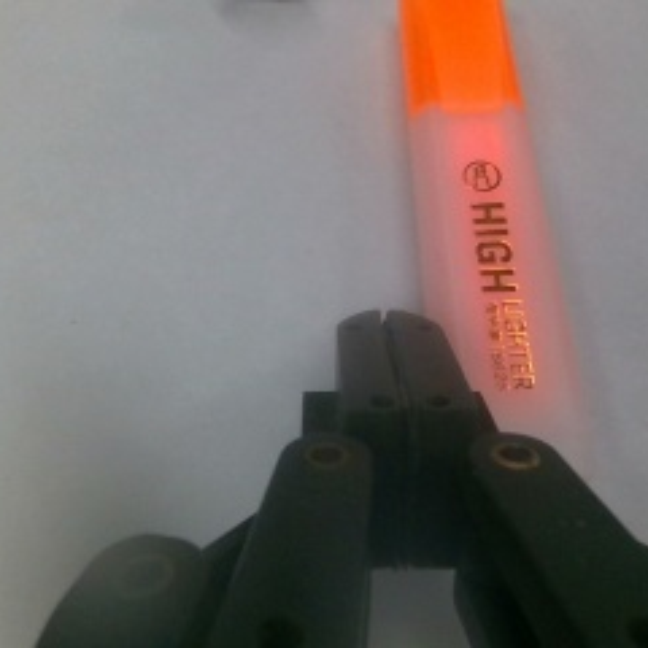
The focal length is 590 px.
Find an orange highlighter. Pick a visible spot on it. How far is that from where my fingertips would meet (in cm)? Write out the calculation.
Where the fingertips would meet: at (377, 357), depth ~ 11.2 cm
Orange highlighter: at (490, 268), depth ~ 10.8 cm
Forward = object depth - fingertip depth = 10.8 - 11.2 = -0.4 cm
Right of the fingertips ~ 2.0 cm
Down from the fingertips ~ -1.7 cm
Distance = sqrt(forward**2 + right**2 + down**2) = sqrt((-0.4)**2 + 2.0**2 + (-1.7)**2) = 2.7 cm
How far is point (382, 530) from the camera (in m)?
0.076
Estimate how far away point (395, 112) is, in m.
0.137
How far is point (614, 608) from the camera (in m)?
0.048
